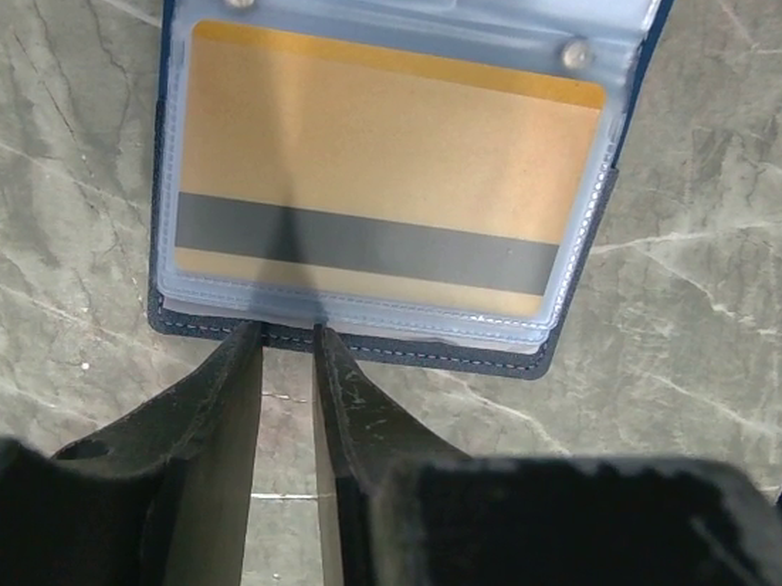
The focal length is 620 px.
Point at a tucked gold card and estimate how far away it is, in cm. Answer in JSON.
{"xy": [382, 166], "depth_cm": 13.1}
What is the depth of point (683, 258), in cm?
15.3
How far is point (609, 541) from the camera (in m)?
0.03
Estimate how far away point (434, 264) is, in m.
0.14
